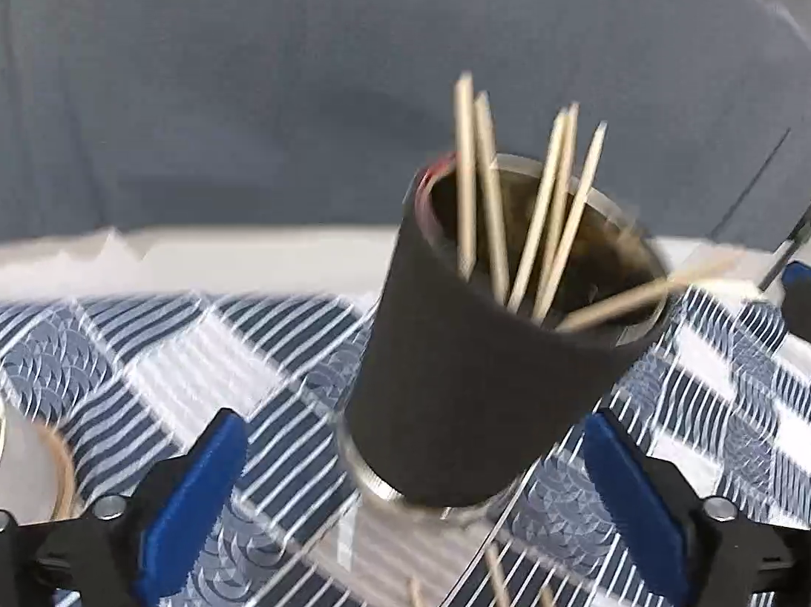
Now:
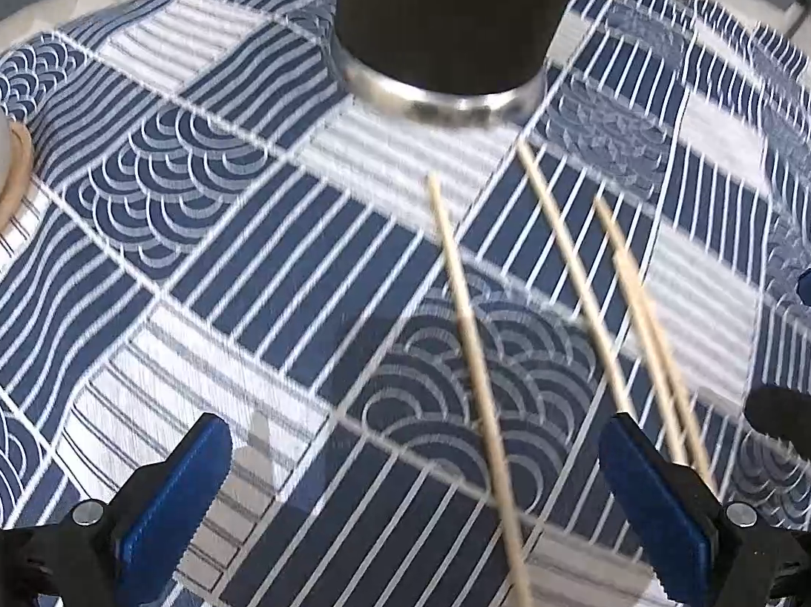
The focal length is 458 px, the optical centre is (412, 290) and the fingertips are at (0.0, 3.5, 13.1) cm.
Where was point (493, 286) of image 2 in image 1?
out of view
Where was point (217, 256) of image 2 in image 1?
out of view
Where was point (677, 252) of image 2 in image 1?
out of view
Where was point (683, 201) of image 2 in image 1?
[621, 569]
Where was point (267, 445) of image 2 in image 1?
out of view
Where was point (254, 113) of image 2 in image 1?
[275, 498]
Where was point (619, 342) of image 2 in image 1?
out of view
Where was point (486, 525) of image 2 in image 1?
out of view
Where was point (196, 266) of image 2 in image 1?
out of view
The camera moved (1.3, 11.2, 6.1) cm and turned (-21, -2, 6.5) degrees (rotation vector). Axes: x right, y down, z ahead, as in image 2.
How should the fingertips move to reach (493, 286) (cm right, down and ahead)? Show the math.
In image 1: out of view, so can't triangulate
Depth by eye ≈ 16.5 cm
Right of the camera = (x - centre x) · depth / focal length = (493 - 412) · 16.5 / 458 = 2.9 cm
Down from the camera = (y - centre y) · depth / focal length = (286 - 290) · 16.5 / 458 = -0.1 cm
Offset = (right, down, depth) - fingertips = (2.9, -0.1, 16.5) - (0.0, 3.5, 13.1) = (2.9, -3.6, 3.4) cm
Is that point where the fingertips would close? no
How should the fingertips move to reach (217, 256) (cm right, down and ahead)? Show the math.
In image 1: out of view, so can't triangulate
Depth by eye ≈ 15.3 cm
Right of the camera ≈ -7.0 cm
Down from the camera ≈ -1.2 cm
Offset = (right, down, depth) - fingertips = (-7.0, -1.2, 15.3) - (0.0, 3.5, 13.1) = (-7.0, -4.7, 2.2) cm
Is that point where the fingertips would close? no
